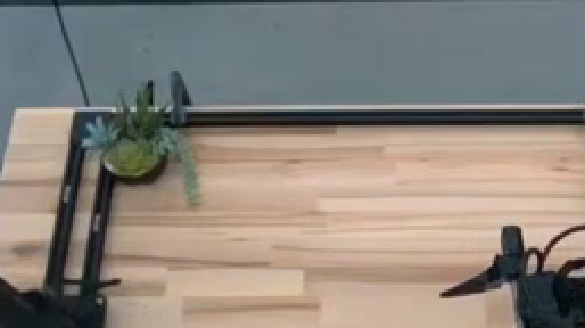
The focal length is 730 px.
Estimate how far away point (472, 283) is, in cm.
79.8
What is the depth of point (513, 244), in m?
0.785
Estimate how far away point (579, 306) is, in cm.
75.9
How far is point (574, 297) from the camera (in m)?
0.763
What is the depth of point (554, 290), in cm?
72.0
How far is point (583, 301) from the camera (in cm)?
76.0
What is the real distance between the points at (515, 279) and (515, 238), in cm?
4.7
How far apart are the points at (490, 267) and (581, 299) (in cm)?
10.1
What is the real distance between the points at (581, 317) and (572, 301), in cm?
1.9
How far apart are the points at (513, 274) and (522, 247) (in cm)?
3.5
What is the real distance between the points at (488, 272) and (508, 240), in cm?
4.1
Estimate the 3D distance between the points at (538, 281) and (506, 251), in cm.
7.2
